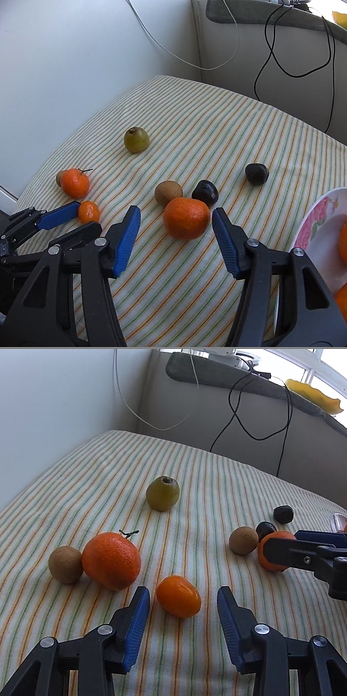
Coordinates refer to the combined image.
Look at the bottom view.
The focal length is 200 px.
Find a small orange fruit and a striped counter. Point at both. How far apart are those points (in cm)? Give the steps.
Small orange fruit: at (178, 596), depth ≈ 11.3 cm
Striped counter: at (220, 480), depth ≈ 26.6 cm
Difference in the image plane ≈ 12.7 cm
Depth difference = 26.6 - 11.3 = 15.3 cm
Total distance = sqrt(difference in the image plane^2 + depth difference^2) = sqrt(12.7^2 + 15.3^2) = 19.9 cm
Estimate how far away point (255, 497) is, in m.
0.26
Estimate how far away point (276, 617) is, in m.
0.14
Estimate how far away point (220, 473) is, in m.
0.28
